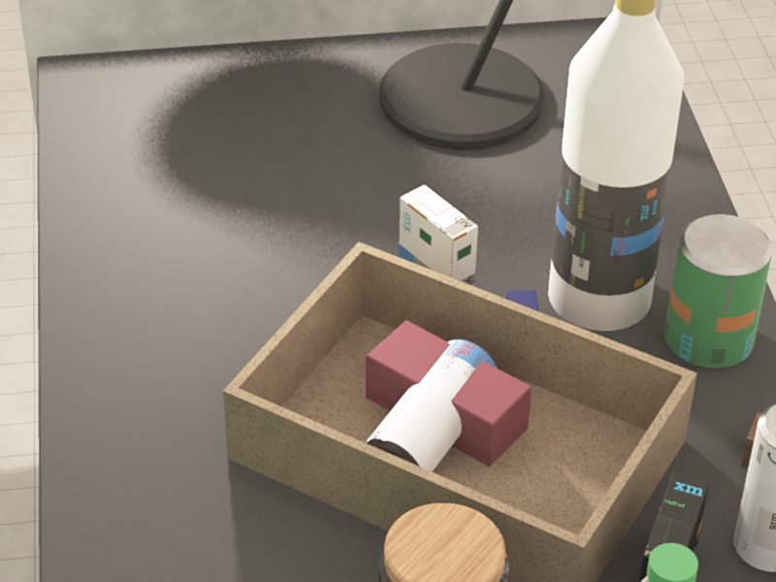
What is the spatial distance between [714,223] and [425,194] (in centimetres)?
24.1

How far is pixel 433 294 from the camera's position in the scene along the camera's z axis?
4.948ft

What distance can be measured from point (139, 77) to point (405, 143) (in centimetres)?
27.9

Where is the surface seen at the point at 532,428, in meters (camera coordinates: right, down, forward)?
(0.114, 0.109, 1.474)

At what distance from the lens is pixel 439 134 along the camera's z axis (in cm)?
173.5

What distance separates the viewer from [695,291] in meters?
1.481

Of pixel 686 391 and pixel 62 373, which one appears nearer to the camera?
pixel 686 391

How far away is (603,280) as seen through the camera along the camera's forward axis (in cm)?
152.6

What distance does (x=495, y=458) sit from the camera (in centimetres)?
144.3

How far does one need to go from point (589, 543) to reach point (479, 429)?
0.517ft

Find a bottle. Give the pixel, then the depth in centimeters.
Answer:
[615,170], 144.9 centimeters

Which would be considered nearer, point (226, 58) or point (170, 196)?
point (170, 196)

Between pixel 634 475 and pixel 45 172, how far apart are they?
2.156 feet

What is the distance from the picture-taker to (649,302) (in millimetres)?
1575

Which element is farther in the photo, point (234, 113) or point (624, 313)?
point (234, 113)

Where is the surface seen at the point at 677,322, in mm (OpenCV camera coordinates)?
(236, 26, 1517)

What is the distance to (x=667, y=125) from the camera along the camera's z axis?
56.51 inches

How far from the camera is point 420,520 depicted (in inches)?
49.84
